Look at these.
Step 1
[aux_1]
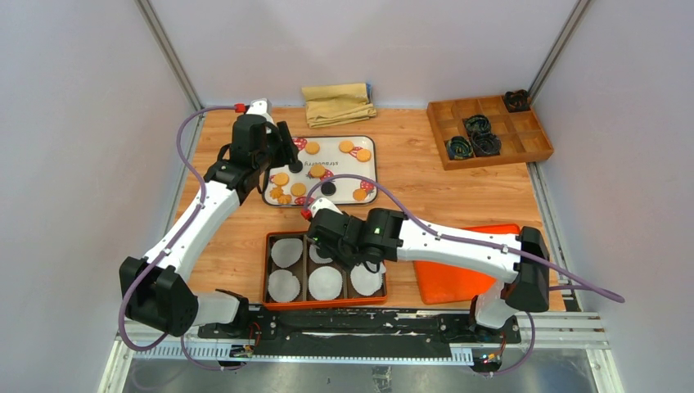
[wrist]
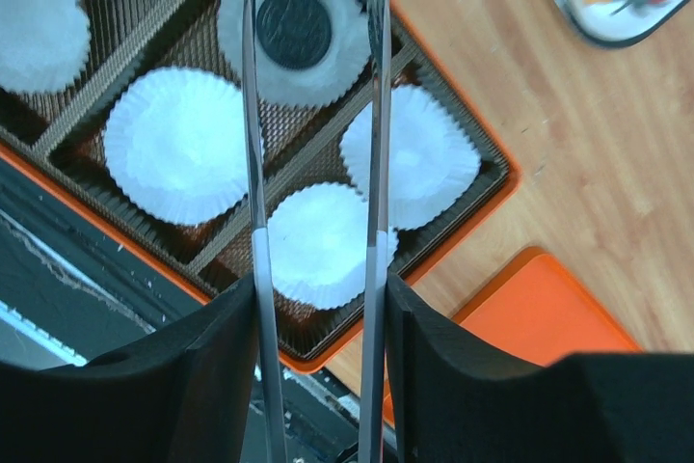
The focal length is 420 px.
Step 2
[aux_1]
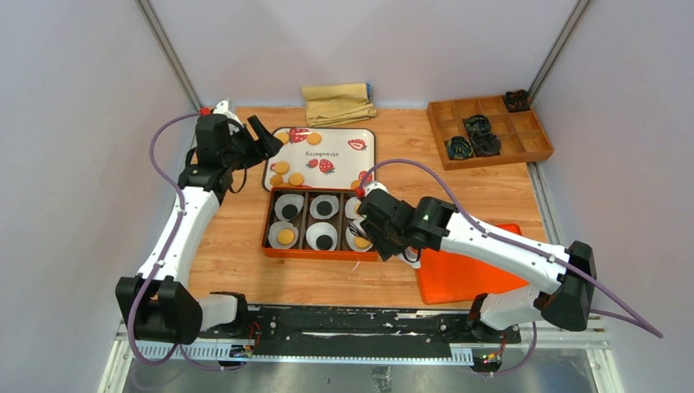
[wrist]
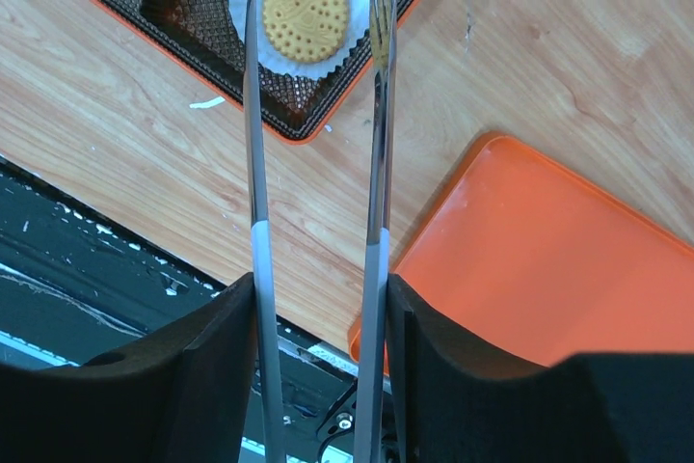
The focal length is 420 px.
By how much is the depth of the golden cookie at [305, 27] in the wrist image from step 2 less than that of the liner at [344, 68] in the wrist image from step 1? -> 0.035 m
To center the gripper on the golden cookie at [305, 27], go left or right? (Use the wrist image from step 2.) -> left
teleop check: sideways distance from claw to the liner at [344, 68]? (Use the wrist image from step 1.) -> 0.009 m right
